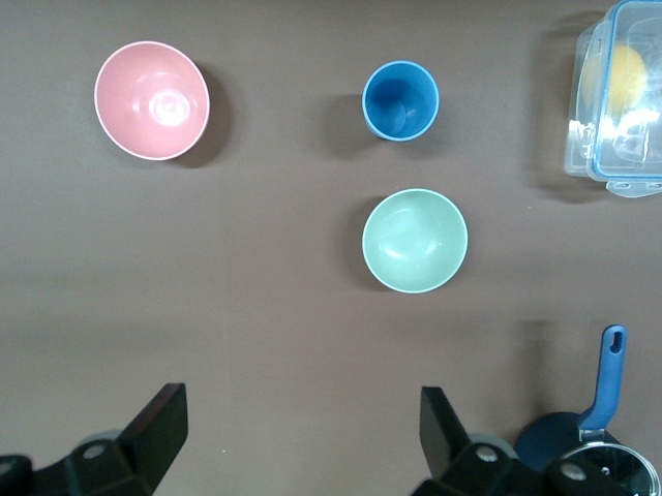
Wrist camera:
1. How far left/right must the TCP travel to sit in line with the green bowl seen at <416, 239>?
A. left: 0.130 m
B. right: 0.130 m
B
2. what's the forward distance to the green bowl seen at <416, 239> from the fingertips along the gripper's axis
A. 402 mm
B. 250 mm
A
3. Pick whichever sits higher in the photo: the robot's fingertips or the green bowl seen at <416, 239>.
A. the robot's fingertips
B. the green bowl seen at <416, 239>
B
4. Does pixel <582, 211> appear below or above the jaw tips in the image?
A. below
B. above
B
